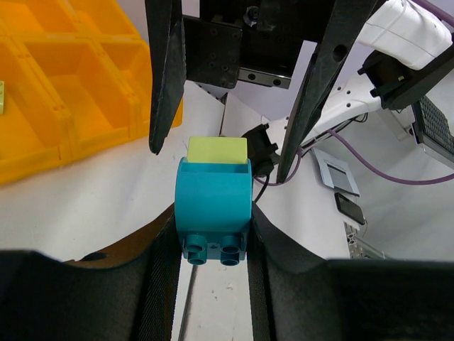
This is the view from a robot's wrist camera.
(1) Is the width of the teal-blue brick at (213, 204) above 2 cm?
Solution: Yep.
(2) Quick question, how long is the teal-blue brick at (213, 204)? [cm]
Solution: 4.6 cm.
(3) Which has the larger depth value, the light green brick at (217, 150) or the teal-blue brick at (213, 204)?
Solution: The light green brick.
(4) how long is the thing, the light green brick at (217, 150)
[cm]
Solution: 3.1 cm.
